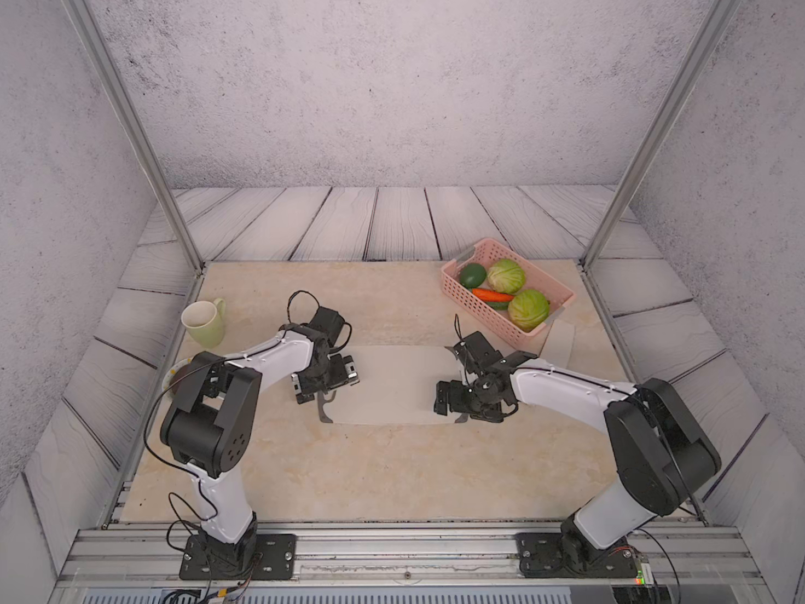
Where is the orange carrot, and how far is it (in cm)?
(488, 295), 112.2 cm
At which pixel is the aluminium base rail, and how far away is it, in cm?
(683, 557), 75.5 cm
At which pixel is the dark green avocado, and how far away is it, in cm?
(472, 275), 115.0 cm
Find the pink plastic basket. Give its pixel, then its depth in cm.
(488, 251), 120.1 cm
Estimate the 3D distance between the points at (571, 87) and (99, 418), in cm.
120.3
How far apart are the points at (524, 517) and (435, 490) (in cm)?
17.4
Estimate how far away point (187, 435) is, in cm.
50.0
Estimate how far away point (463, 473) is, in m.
0.847
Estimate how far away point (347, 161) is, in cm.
102.5
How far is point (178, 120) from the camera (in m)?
0.942
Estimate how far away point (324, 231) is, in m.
1.187
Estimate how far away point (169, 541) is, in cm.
73.5
